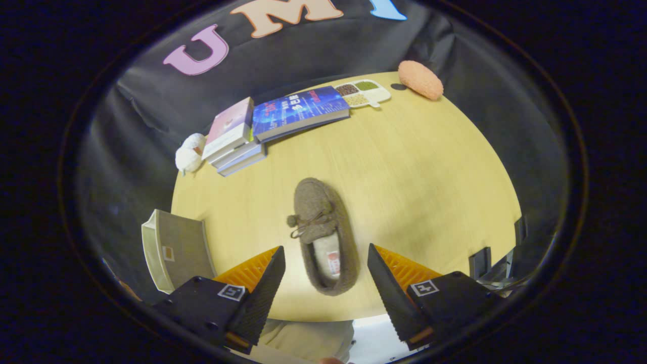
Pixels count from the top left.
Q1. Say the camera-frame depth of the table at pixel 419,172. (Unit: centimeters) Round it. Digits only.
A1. 31

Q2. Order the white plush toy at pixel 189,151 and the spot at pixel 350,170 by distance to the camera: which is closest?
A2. spot at pixel 350,170

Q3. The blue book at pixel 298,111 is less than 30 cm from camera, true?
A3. No

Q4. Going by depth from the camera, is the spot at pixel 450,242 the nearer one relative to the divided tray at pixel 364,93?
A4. Yes

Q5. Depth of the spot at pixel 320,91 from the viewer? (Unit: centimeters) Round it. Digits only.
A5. 44

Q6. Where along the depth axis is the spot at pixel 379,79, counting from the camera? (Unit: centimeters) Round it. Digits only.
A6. 48

